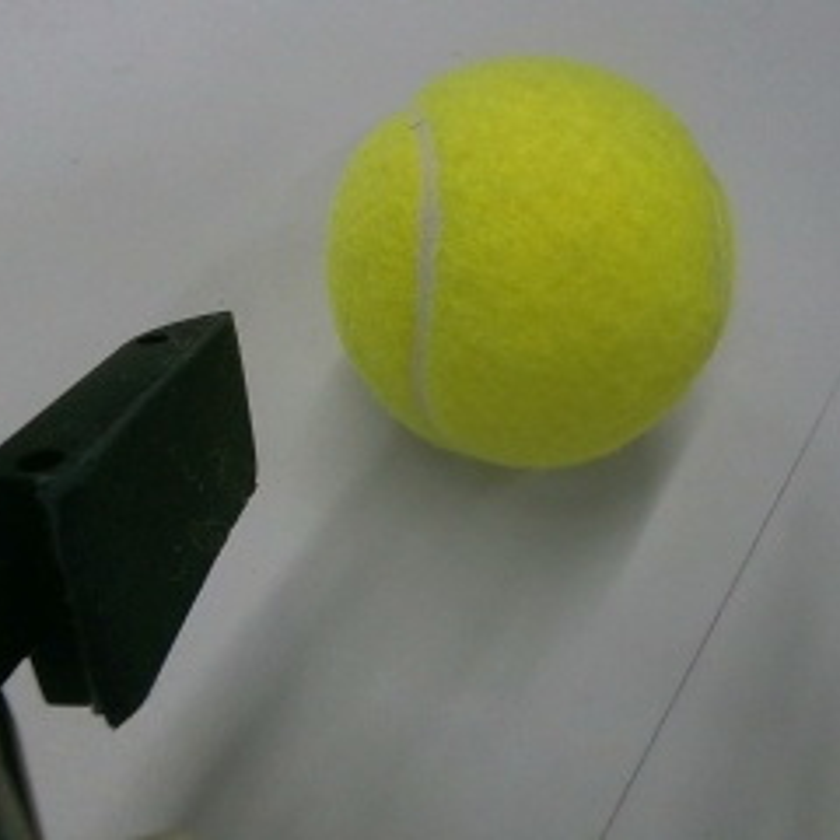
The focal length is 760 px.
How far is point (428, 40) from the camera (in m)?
0.20
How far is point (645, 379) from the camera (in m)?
0.11
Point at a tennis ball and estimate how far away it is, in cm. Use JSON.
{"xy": [530, 260], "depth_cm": 9.8}
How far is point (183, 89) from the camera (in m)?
0.18
